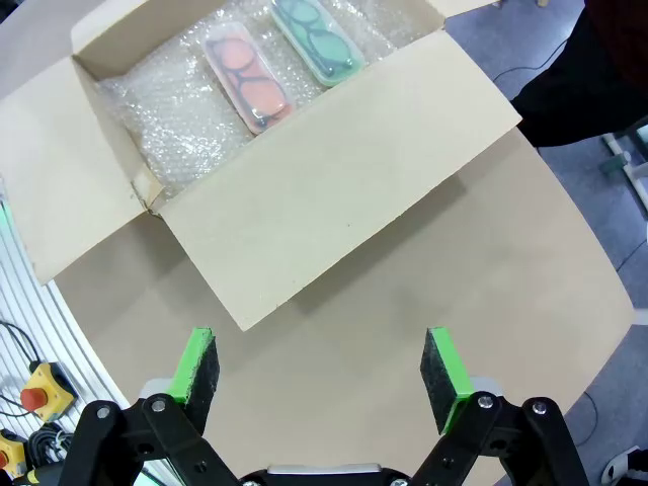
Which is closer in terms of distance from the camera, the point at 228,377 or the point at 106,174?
the point at 106,174

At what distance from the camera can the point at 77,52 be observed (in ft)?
1.053

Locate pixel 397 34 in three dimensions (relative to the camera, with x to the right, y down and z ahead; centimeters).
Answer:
(9.1, -26.8, 39.7)

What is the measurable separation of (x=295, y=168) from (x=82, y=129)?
0.221 metres

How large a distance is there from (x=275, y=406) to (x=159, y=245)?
8.86 inches

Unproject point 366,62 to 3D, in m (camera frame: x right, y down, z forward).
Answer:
(0.050, -0.226, 0.400)

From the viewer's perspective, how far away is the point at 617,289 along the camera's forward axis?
39.8 centimetres

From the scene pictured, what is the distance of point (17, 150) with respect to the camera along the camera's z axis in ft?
0.892

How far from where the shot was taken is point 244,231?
303mm

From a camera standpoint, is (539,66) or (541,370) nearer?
(541,370)

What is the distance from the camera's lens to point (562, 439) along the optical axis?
7.2cm

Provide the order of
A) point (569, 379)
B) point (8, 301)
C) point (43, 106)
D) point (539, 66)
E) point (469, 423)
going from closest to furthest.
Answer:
point (469, 423) < point (43, 106) < point (569, 379) < point (8, 301) < point (539, 66)

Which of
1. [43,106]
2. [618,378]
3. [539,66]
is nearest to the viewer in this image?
[43,106]

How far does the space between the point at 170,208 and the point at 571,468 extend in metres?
0.319

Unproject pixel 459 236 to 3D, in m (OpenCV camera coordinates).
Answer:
(0.154, -0.016, 0.400)

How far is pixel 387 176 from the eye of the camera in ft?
1.020

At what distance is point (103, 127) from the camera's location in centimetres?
30.8

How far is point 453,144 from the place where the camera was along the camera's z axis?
12.49 inches

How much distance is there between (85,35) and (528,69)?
1691 millimetres

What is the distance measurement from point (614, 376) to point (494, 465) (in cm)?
139.9

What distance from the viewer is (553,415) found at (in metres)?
0.081

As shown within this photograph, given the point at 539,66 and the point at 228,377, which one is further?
the point at 539,66

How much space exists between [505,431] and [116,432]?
0.108 m
